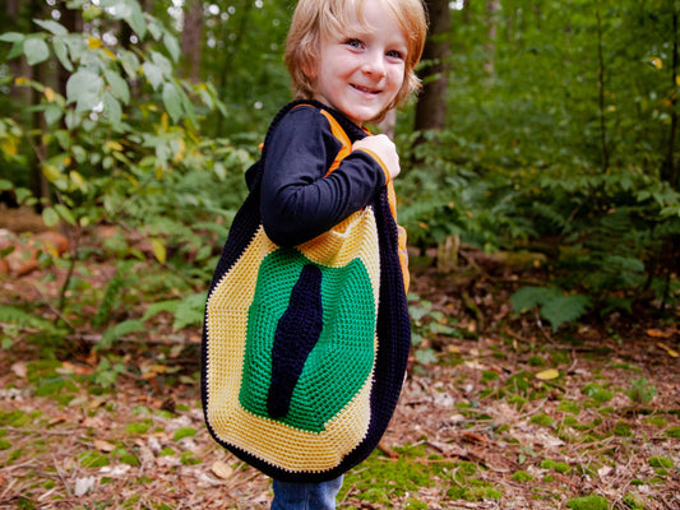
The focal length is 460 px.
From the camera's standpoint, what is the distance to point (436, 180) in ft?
13.8

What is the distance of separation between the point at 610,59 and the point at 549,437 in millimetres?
2721

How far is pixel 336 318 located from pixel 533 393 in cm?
210

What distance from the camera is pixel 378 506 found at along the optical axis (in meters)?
1.92

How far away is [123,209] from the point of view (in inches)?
140

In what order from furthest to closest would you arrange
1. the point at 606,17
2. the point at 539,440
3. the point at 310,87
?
the point at 606,17
the point at 539,440
the point at 310,87

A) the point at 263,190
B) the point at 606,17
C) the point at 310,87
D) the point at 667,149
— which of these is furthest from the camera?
the point at 667,149

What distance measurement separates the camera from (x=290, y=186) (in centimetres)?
102

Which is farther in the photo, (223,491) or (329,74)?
(223,491)

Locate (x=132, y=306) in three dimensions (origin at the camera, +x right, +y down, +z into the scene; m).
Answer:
(-1.76, 0.44, 3.93)

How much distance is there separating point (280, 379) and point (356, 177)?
0.50 metres

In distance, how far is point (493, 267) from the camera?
4.72 m

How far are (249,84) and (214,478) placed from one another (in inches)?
275

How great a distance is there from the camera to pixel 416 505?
75.1 inches

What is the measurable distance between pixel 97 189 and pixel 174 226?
0.58 metres

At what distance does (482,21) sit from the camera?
19.1 feet

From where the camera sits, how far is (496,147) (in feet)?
15.5

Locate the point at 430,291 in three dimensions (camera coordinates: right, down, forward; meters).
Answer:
(0.83, 0.33, 4.23)

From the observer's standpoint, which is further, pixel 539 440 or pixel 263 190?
pixel 539 440

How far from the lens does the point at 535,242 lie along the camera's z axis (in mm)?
5023

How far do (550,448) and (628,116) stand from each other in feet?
8.85

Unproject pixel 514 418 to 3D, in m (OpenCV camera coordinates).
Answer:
(0.96, 0.90, 2.54)

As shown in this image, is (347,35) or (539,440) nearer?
(347,35)
